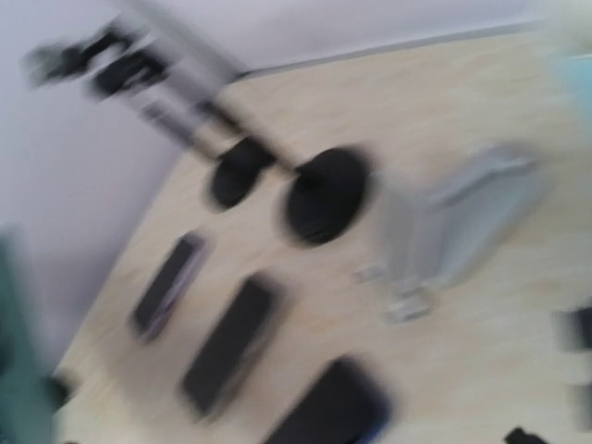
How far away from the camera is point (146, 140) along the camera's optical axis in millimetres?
844

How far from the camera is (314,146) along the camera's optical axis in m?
0.549

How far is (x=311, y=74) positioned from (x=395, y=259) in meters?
0.400

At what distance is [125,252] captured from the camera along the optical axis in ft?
2.609

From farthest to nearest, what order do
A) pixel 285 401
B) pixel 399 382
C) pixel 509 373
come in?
pixel 285 401 > pixel 399 382 > pixel 509 373

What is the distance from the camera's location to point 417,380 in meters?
0.303

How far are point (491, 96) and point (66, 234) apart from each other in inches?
27.86

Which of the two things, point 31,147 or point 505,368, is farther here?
point 31,147

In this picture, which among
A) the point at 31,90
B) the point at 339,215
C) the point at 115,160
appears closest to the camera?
the point at 339,215

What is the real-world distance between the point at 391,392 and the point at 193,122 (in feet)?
2.330

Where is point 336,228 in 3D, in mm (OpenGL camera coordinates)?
(41, -6, -427)

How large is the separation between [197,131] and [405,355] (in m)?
0.693

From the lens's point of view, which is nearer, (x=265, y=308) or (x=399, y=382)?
(x=399, y=382)

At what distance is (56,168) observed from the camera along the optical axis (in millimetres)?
758

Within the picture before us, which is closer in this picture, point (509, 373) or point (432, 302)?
point (509, 373)

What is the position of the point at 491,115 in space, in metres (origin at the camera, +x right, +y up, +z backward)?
(0.170, 0.091, -0.378)

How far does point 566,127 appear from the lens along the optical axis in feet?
1.046

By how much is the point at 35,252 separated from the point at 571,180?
2.589 ft

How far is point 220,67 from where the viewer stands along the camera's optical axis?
0.895 metres

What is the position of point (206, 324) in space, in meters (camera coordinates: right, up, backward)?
(-0.093, -0.112, -0.511)

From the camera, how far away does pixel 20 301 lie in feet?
0.687

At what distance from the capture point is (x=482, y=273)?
0.311 m

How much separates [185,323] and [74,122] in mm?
443
